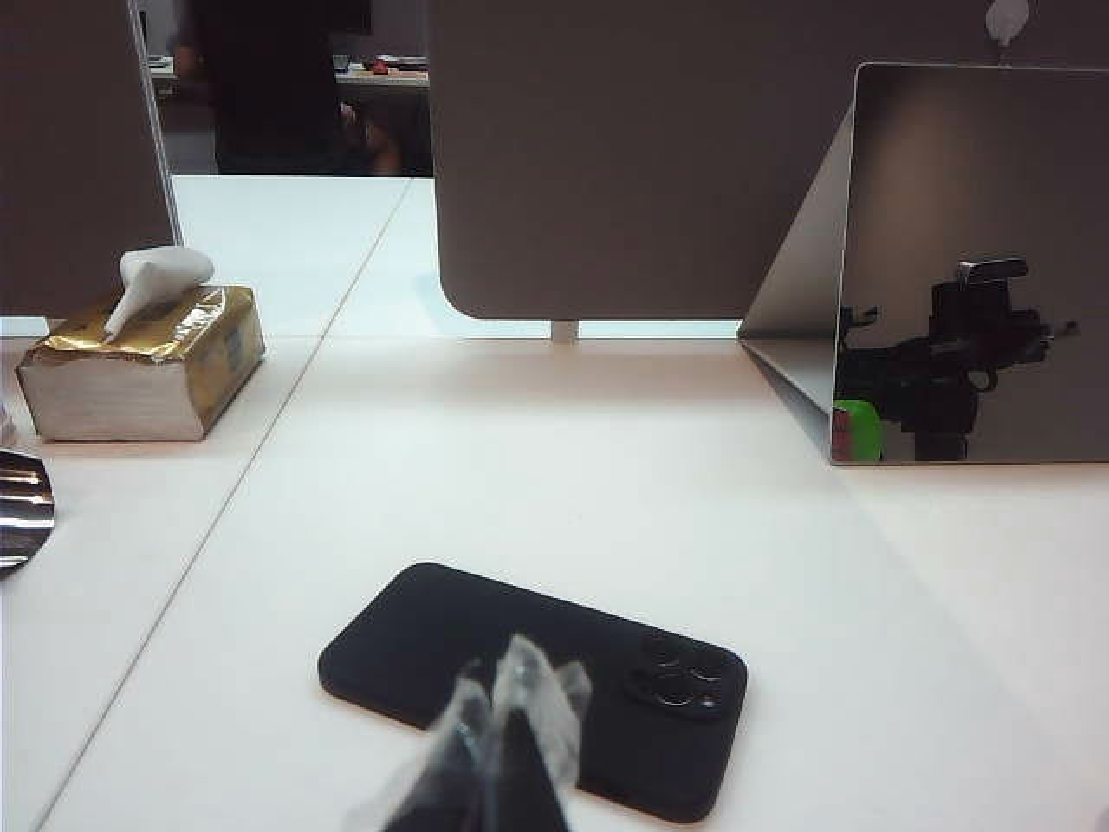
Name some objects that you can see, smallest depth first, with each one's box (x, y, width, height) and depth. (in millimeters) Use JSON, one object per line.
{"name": "black smartphone", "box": [319, 563, 428, 259], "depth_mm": 289}
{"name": "gold tissue pack", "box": [17, 286, 248, 154], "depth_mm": 466}
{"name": "gray desk divider", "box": [740, 64, 369, 399], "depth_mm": 472}
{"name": "gray desk divider", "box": [428, 0, 681, 321], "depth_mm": 583}
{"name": "black office chair", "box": [189, 0, 180, 175], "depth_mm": 2280}

